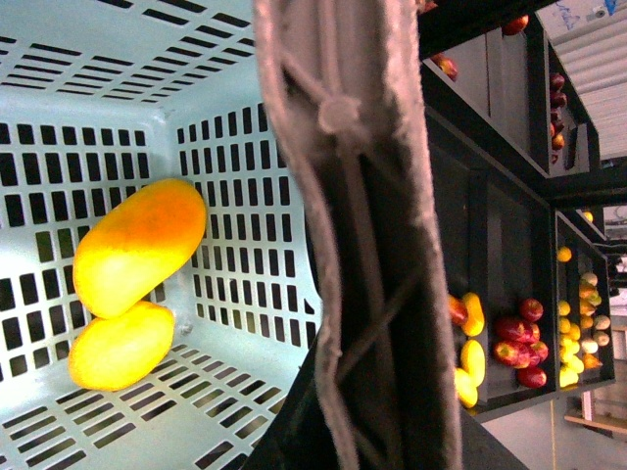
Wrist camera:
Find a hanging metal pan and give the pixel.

I can't tell, because I don't see any hanging metal pan.

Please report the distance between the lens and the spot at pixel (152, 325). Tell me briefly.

Measured from the camera, the spot at pixel (152, 325) is 28.3 cm away.

